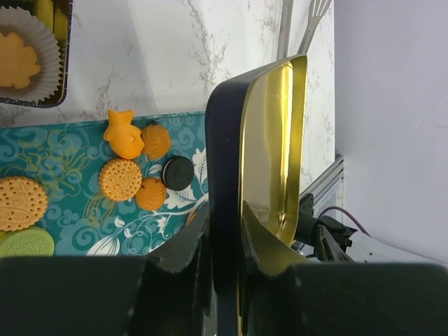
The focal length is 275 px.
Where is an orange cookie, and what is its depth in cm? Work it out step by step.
Pixel: (18, 58)
Opposite edges: (21, 38), (21, 88)
Span in the image = 88 − 38 = 50 px
Actual span ≈ 3.9 cm
Distance from the camera = focal length × actual span ÷ span in the image = 275 × 3.9 ÷ 50 = 21.4 cm
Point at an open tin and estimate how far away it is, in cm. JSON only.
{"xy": [43, 104], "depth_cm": 20.7}
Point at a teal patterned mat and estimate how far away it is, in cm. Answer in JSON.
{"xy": [64, 150], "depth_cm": 26.4}
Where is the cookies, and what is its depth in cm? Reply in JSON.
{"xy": [127, 178], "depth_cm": 30.6}
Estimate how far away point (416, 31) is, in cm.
57.9
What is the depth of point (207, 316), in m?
0.098
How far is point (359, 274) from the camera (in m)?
0.032
